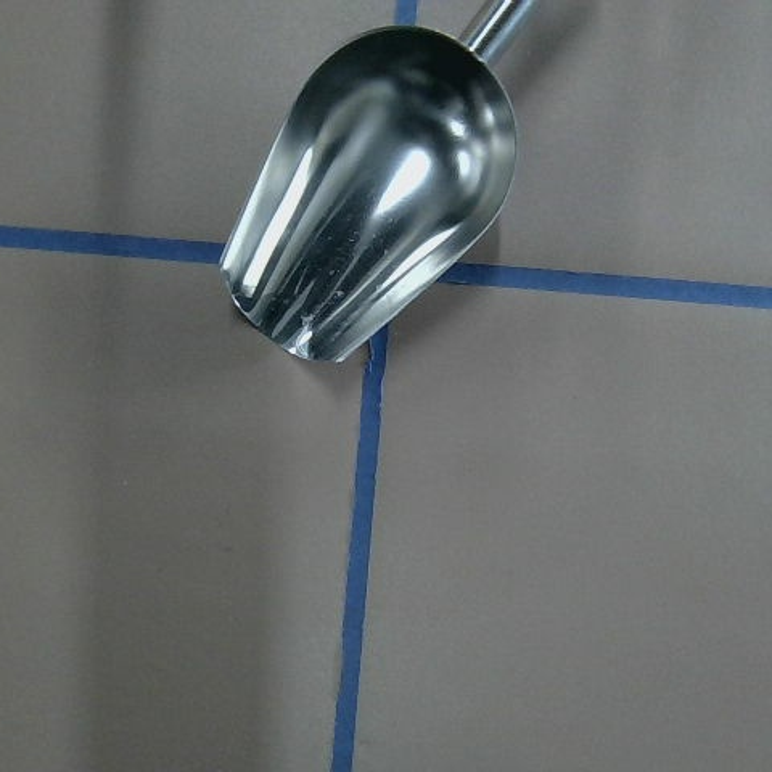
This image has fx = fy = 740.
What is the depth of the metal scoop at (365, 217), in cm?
31.5
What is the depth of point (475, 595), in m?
0.354
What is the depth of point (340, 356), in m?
0.340
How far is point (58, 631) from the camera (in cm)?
35.3
